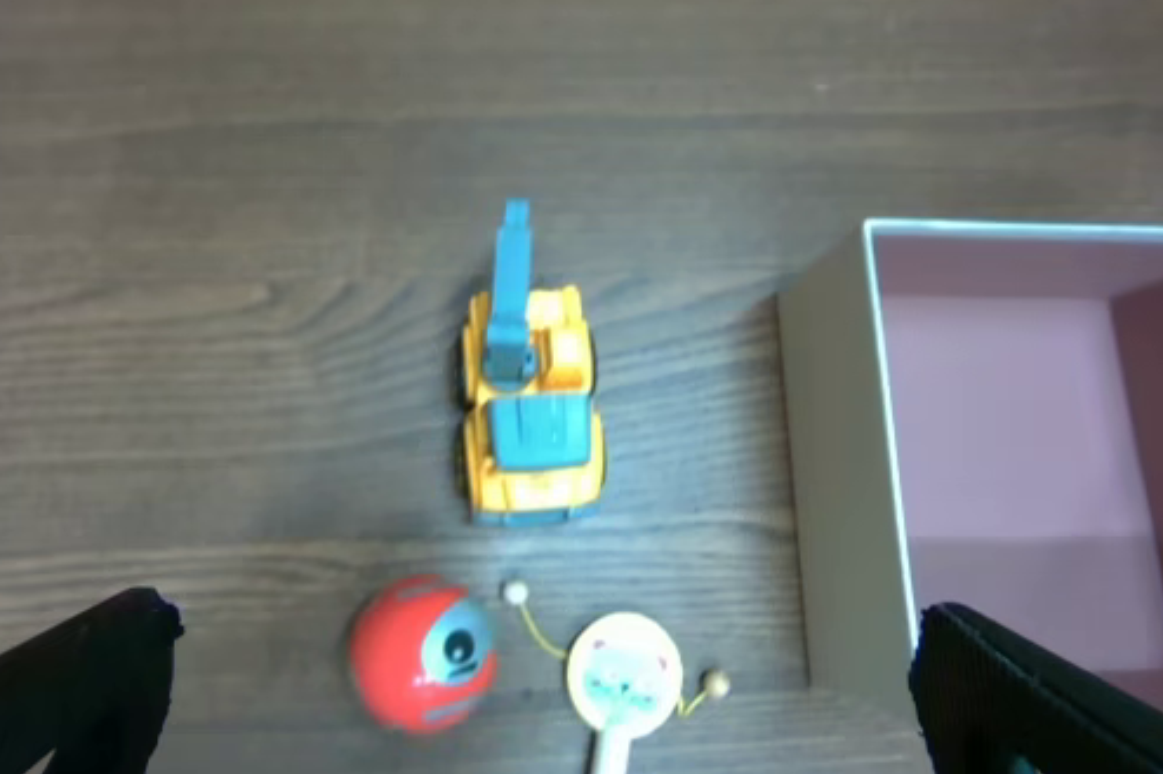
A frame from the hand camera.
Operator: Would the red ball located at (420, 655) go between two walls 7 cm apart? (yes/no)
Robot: Yes
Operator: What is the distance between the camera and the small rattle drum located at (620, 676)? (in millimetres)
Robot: 331 mm
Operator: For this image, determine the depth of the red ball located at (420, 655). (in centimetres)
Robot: 28.0 cm
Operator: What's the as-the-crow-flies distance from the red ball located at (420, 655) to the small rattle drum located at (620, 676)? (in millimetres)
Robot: 98 mm
